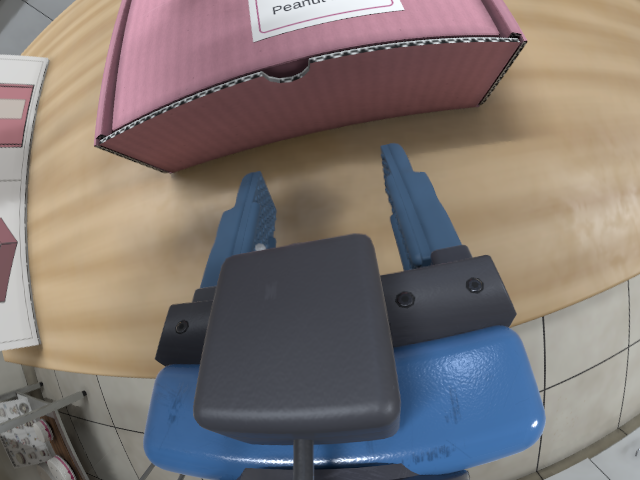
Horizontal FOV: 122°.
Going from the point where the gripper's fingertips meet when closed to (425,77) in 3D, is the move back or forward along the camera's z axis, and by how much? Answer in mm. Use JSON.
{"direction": "back", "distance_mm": 19}

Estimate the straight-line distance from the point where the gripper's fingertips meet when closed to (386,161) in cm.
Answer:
3.7

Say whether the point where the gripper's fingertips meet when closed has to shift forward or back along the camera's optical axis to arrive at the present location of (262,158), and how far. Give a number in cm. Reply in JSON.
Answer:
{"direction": "forward", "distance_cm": 4.6}

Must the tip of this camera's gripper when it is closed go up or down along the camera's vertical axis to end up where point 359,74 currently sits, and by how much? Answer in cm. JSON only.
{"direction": "up", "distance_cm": 4.8}

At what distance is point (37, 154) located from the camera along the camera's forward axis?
0.838 ft

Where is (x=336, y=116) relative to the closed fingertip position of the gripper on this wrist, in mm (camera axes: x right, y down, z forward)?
(8, -44, 19)

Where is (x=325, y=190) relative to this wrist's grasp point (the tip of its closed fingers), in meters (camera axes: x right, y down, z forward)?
(0.001, 0.000, 0.038)

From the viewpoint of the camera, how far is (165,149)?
0.550ft

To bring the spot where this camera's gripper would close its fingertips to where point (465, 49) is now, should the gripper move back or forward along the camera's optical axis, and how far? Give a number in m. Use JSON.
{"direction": "back", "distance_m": 0.045}

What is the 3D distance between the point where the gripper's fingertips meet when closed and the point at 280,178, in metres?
0.053

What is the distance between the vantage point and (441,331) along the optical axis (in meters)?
0.060

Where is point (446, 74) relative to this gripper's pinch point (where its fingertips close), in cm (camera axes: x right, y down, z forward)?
(6.5, -5.6, -2.1)

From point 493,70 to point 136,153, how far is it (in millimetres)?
218

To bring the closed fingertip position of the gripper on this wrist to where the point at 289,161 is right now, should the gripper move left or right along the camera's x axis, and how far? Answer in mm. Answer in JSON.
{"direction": "left", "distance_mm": 23}

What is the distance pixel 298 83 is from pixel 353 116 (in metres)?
0.056

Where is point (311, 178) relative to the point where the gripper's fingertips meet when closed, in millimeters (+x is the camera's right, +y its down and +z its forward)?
(-8, -9, 40)

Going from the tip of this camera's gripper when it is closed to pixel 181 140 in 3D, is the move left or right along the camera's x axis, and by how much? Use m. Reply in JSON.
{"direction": "left", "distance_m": 0.087}

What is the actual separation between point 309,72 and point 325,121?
0.057 metres

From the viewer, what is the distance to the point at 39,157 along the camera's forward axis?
25.4cm

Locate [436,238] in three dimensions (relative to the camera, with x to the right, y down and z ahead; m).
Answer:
(0.037, 0.000, 0.091)
